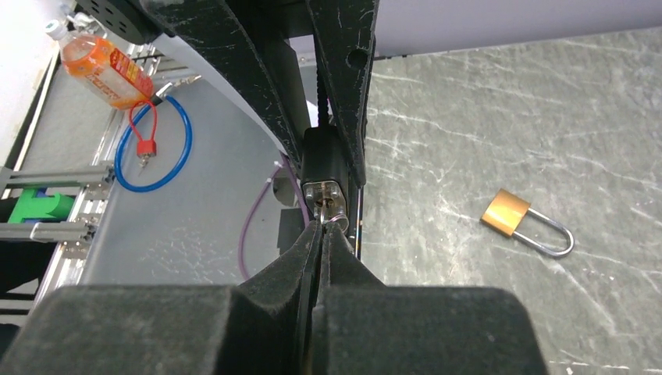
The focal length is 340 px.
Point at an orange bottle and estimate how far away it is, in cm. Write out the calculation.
Pixel: (97, 64)
Edge pixels: (81, 82), (112, 44)
Apparent size = sqrt((112 - 81)**2 + (82 - 44)**2) = 49 px
Actual size ~ 9.6 cm
Distance from the camera = focal length * actual size / apparent size = 340 * 9.6 / 49 = 66.6 cm
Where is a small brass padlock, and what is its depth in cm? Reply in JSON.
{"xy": [509, 207], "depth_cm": 46.9}
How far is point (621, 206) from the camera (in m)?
0.45
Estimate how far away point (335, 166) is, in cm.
14.2
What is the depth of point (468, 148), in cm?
53.9
